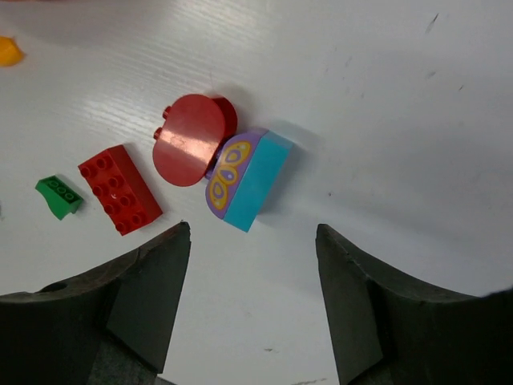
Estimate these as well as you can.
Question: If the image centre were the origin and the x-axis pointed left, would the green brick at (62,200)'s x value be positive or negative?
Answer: positive

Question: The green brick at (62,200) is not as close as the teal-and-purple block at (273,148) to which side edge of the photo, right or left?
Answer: right

